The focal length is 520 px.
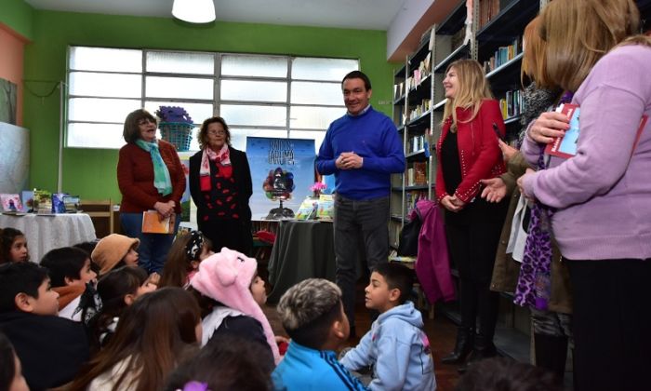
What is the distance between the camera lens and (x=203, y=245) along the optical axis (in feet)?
8.55

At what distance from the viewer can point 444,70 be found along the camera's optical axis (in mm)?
4668

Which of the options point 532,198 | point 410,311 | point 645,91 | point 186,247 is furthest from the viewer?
point 186,247

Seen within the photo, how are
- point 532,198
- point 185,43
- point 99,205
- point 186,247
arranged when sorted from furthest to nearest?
point 185,43
point 99,205
point 186,247
point 532,198

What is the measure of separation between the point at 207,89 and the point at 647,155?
6.57 meters

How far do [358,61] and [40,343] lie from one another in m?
6.21

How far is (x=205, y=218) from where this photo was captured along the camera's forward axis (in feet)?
10.6

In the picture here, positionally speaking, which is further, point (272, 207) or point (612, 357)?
point (272, 207)

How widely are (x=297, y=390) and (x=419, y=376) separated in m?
0.61

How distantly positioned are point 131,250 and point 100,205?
334 cm

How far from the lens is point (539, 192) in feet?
3.67

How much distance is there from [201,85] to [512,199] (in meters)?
5.65

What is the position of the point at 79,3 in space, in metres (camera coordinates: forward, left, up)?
(6.43, 3.02, 2.36)

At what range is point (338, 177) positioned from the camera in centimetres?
306

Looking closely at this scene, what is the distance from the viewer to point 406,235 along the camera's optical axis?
12.1ft

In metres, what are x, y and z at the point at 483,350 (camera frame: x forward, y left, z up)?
(2.42, -0.73, -0.72)

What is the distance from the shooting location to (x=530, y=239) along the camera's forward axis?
4.58 ft

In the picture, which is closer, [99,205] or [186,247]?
[186,247]

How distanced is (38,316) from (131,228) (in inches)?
67.0

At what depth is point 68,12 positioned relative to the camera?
264 inches

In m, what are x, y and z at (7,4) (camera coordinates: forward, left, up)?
(6.03, 3.66, 2.20)

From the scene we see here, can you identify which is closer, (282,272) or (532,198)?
(532,198)

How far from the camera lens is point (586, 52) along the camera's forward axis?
45.3 inches
